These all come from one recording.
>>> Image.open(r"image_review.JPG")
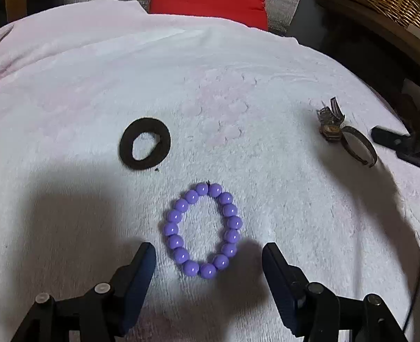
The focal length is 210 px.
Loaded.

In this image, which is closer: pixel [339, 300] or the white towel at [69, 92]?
Pixel [339, 300], I think.
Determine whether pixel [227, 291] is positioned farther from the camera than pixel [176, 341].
yes
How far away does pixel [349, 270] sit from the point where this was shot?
12.5 cm, roughly.
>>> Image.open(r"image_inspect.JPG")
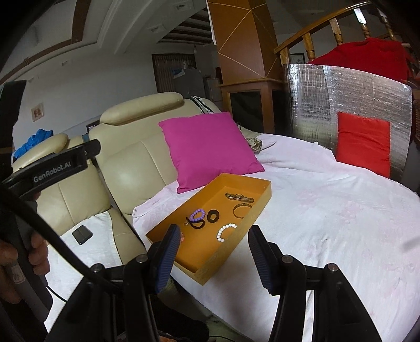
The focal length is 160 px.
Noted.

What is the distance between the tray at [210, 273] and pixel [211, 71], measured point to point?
598.3 cm
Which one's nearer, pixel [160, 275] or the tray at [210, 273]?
Pixel [160, 275], by the look of it.
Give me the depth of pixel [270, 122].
It's about 101.9 cm away.
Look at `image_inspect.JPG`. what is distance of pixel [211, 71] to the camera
It's 462.0 cm away.
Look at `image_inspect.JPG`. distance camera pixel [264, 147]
Approximately 80.3 cm.
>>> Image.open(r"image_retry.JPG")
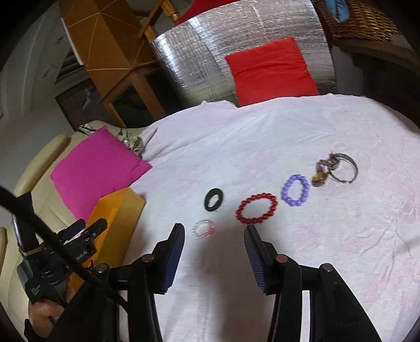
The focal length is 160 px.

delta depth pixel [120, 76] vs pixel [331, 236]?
Depth difference is 53.8 cm.
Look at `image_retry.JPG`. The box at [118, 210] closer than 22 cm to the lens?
no
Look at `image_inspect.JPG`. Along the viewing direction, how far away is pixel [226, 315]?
Its depth is about 25.9 cm.
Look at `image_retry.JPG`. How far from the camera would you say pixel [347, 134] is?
Looks like 26.5 cm.
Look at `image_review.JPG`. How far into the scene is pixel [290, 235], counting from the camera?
About 13.7 cm from the camera.
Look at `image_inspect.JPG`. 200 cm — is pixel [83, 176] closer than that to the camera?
yes
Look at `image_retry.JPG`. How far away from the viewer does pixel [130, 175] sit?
Approximately 55.4 cm.
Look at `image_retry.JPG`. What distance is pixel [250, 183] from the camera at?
Estimated at 29.8 cm.
